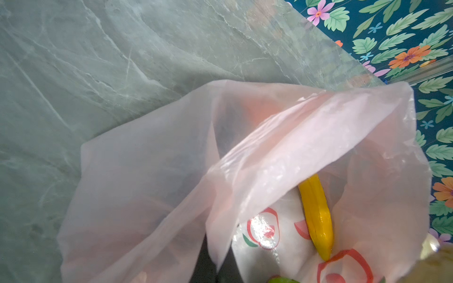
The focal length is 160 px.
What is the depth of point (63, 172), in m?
0.118
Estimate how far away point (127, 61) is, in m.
0.157
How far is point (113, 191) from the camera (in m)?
0.127
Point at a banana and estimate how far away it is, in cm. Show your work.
Position in the image: (316, 215)
Endpoints: (306, 221), (330, 215)
Size in the image = √((330 − 306)² + (221 − 215)²) = 25 px
Actual size ≈ 3.2 cm
Distance = focal length × actual size / size in the image = 160 × 3.2 / 25 = 20.5 cm
